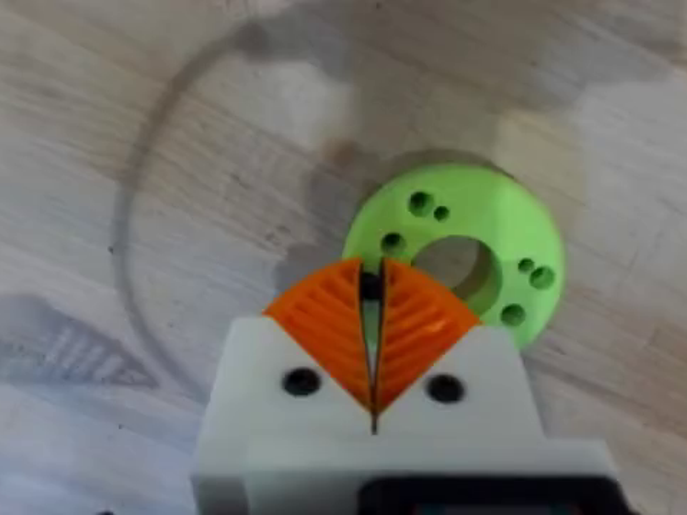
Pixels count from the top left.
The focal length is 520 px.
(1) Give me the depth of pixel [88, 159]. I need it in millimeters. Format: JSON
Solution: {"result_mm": 209}
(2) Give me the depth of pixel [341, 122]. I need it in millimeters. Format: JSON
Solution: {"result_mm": 204}
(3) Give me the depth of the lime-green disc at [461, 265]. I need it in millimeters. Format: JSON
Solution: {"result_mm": 210}
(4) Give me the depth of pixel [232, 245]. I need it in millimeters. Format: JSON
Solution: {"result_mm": 221}
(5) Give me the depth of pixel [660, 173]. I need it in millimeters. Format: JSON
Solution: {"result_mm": 210}
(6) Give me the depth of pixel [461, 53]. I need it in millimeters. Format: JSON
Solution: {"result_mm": 196}
